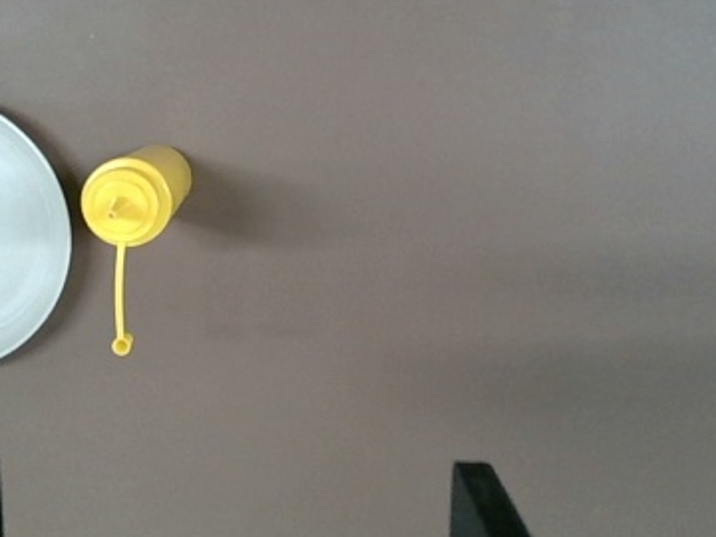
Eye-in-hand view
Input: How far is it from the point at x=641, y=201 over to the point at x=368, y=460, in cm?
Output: about 27.1 cm
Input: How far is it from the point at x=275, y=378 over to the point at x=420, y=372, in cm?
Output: about 10.6 cm
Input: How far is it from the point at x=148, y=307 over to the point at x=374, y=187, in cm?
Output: about 18.4 cm
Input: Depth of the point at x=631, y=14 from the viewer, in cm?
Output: about 53.2 cm
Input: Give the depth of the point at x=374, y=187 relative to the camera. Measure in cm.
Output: about 54.4 cm
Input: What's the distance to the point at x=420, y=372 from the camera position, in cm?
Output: about 57.7 cm
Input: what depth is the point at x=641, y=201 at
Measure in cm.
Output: about 56.1 cm
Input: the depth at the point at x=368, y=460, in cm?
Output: about 58.9 cm
